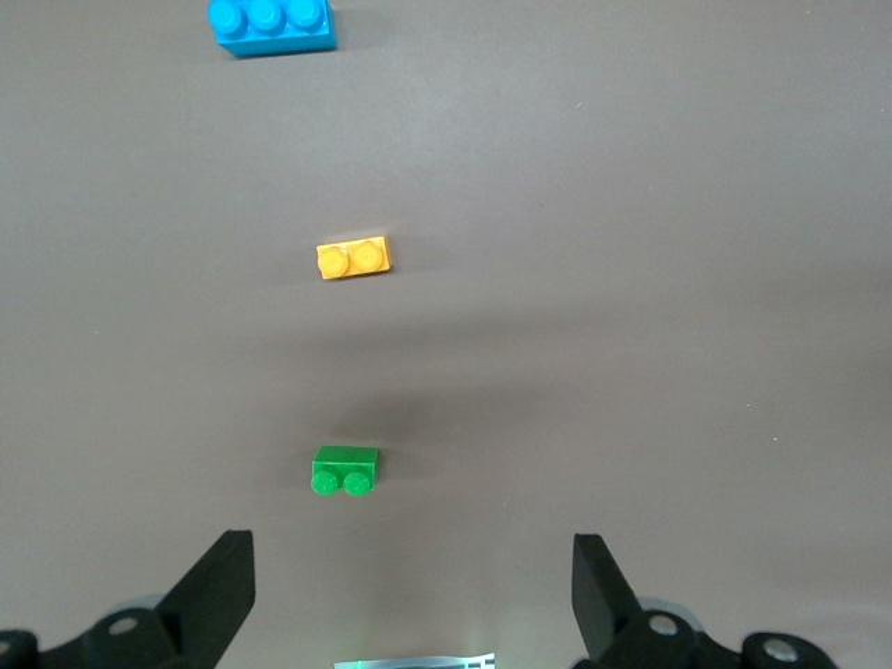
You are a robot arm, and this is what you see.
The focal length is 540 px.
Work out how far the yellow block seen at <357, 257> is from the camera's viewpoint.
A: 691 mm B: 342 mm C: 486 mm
C
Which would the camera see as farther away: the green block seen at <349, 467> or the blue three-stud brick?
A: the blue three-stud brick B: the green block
B
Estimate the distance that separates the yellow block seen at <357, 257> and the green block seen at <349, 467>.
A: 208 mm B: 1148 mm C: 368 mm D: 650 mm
A
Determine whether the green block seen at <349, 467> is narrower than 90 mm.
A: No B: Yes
B
